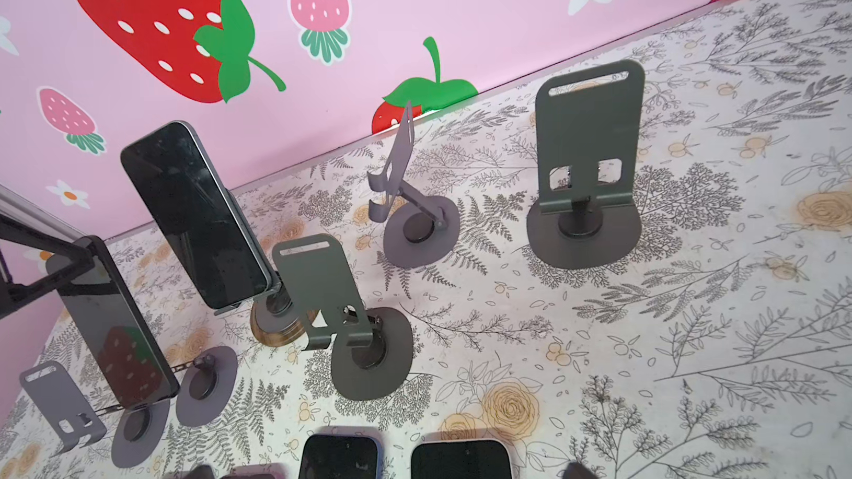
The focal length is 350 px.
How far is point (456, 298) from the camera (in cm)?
31.2
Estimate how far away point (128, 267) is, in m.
0.591
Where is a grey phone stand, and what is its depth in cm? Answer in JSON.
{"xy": [584, 224], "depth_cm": 28.8}
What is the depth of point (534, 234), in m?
0.308
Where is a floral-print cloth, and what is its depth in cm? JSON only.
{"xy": [695, 368], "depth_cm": 22.0}
